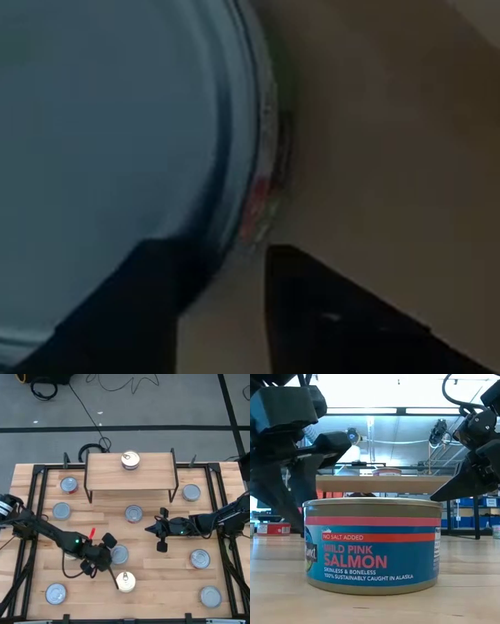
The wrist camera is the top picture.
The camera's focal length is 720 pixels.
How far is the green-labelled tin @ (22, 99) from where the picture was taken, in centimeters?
I'd say 10.8 centimeters.
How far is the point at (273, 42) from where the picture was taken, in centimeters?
I'd say 12.0 centimeters.
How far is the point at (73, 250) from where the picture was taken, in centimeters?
I'd say 10.8 centimeters.
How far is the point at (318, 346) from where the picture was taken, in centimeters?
I'd say 8.3 centimeters.
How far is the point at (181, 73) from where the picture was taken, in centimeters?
I'd say 10.2 centimeters.
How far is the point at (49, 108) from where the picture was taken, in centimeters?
I'd say 10.7 centimeters.
